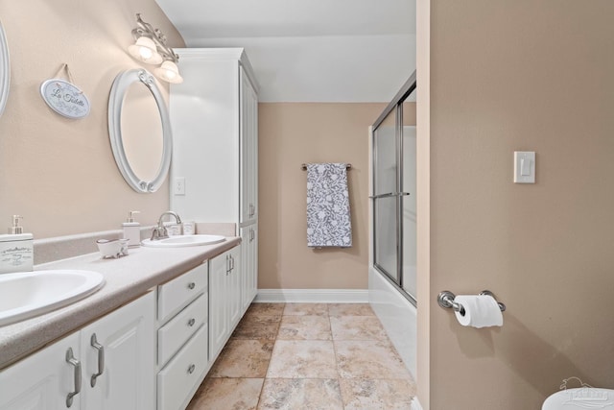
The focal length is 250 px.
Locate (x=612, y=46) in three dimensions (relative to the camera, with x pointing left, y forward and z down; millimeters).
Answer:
(-1207, 989, -625)

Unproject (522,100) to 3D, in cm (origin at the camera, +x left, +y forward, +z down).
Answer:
(-85, 99, -41)

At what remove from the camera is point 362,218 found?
2639 millimetres

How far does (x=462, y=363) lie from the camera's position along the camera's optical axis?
39.5 inches

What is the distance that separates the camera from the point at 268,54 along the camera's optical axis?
7.28ft

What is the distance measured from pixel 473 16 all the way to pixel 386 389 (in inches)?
70.6

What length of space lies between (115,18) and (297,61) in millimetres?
1356

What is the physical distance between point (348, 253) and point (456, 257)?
1674 mm

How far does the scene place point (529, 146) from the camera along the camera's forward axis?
996 millimetres

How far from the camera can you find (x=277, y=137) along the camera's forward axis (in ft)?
8.63

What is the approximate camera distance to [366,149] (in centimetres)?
262

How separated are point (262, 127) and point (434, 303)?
2.26 m

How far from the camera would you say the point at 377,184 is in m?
2.47

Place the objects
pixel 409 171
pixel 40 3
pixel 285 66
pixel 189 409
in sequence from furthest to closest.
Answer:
pixel 285 66 → pixel 409 171 → pixel 189 409 → pixel 40 3

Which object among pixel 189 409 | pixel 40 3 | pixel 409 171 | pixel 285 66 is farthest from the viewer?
pixel 285 66

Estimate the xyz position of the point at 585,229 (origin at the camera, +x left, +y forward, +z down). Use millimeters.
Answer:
(-1122, 1008, 97)

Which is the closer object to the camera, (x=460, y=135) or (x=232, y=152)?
(x=460, y=135)

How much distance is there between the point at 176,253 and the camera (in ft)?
3.86

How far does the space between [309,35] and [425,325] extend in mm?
2202

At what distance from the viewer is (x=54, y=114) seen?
1033 mm

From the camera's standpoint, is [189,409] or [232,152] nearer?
[189,409]

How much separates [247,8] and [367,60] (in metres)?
1.09
